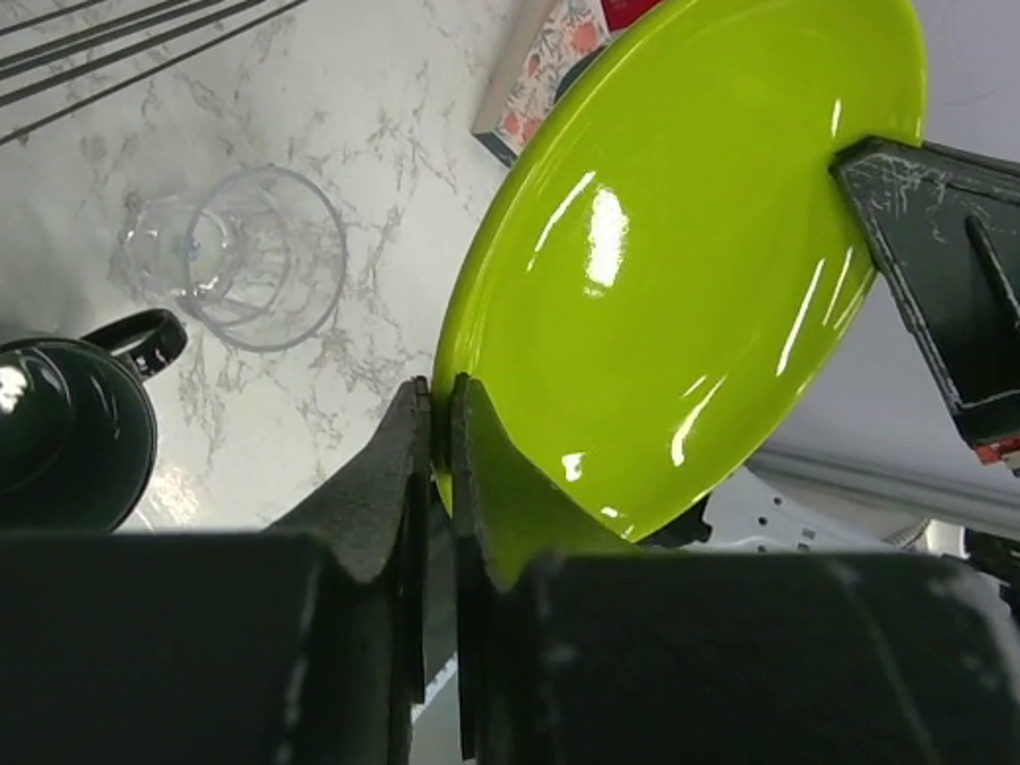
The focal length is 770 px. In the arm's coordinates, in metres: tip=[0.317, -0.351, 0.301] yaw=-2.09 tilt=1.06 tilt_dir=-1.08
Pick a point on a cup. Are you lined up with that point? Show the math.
Cup: at (4, 425)
Going straight down, the gripper lands at: (26, 317)
Gap right in the image: about -0.013 m
Gap up in the image: about -0.049 m
Image right, in the arm's axes = (cos(yaw), sin(yaw)) = (cos(-2.09), sin(-2.09)) = (-0.496, -0.868)
Image up, in the arm's axes = (-sin(yaw), cos(yaw)) = (0.868, -0.496)
Move = gap right * image right + gap up * image up = -0.013 * (-0.496, -0.868) + (-0.049) * (0.868, -0.496) = (-0.036, 0.036) m
New position = tip + move = (0.317, -0.351) + (-0.036, 0.036) = (0.281, -0.315) m
Distance to move = sqrt((-0.036)^2 + 0.036^2) = 0.051 m
Lined up (within 0.02 m)? 0.051 >= 0.02, so no
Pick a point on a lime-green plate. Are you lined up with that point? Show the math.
Lime-green plate: at (665, 278)
Going straight down, the gripper lands at: (26, 317)
Gap right in the image: about 0.075 m
Gap up in the image: about 0.020 m
Image right, in the arm's axes = (cos(yaw), sin(yaw)) = (cos(-2.09), sin(-2.09)) = (-0.496, -0.868)
Image up, in the arm's axes = (-sin(yaw), cos(yaw)) = (0.868, -0.496)
Move = gap right * image right + gap up * image up = 0.075 * (-0.496, -0.868) + 0.020 * (0.868, -0.496) = (-0.020, -0.075) m
New position = tip + move = (0.317, -0.351) + (-0.020, -0.075) = (0.297, -0.426) m
Distance to move = sqrt((-0.020)^2 + (-0.075)^2) = 0.078 m
Lined up (within 0.02 m)? 0.078 >= 0.02, so no
